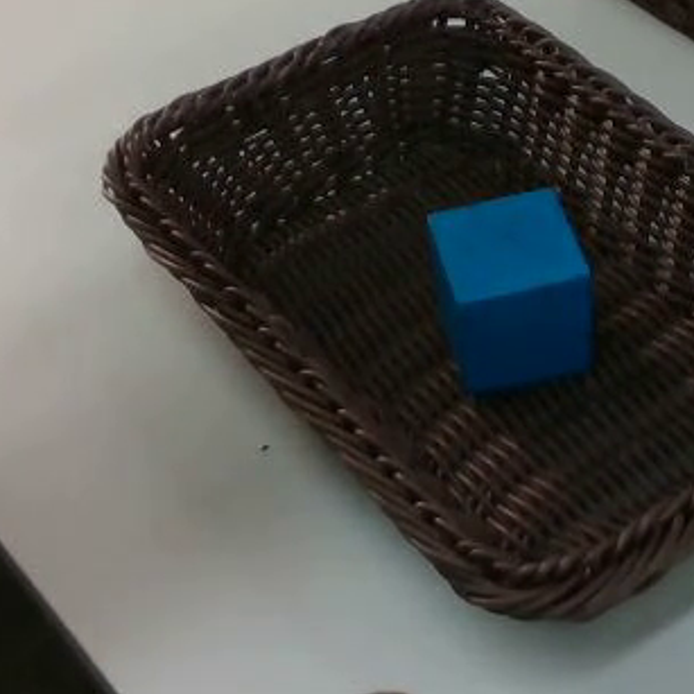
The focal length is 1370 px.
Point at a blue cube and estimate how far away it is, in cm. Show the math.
Pixel: (512, 290)
Endpoints: (494, 200), (536, 385)
Size in pixels = sqrt((536 - 494)**2 + (385 - 200)**2) = 190 px
Actual size ~ 7.0 cm
Distance = focal length * actual size / size in pixels = 1370 * 7.0 / 190 = 50.5 cm
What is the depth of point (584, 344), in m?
0.503
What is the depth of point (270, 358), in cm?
46.2
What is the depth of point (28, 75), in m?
0.687
